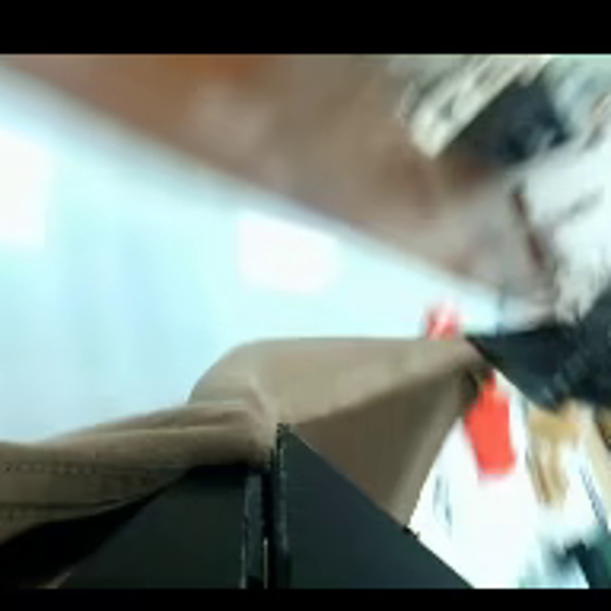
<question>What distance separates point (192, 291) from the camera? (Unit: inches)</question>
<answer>Approximately 28.9 in.</answer>
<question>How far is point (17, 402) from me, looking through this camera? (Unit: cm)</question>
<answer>Approximately 51.2 cm.</answer>
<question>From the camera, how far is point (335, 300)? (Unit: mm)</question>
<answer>Approximately 1010 mm.</answer>
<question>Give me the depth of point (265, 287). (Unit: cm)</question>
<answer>Approximately 86.1 cm.</answer>
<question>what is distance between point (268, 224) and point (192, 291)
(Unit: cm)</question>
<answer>Approximately 21.0 cm.</answer>
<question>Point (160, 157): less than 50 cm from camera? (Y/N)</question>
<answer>N.</answer>
